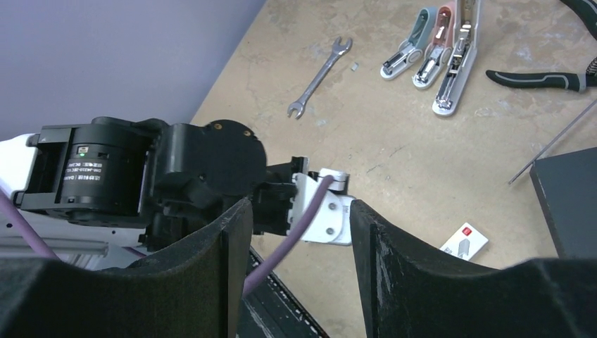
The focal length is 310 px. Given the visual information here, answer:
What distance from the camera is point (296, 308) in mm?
464

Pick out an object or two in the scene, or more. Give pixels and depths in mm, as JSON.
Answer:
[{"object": "stapler", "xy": [458, 63], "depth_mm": 401}]

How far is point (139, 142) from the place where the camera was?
237 millimetres

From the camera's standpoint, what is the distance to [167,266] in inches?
2.73

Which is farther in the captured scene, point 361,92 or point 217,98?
point 217,98

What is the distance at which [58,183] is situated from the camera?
0.219 m

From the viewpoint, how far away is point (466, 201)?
0.382 metres

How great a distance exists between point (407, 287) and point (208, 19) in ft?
2.454

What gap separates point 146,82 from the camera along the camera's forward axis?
0.655 metres

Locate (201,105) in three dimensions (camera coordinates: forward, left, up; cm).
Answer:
(72.0, 24.2, 16.2)

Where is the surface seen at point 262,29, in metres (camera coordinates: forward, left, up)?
(0.671, 0.091, 0.319)

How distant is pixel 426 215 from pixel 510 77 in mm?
204

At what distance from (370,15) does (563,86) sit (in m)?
0.310

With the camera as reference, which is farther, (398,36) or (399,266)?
(398,36)

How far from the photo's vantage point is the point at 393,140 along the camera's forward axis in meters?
0.452

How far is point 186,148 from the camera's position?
195 millimetres

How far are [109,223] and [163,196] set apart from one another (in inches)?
2.09

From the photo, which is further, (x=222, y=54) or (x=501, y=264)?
(x=222, y=54)
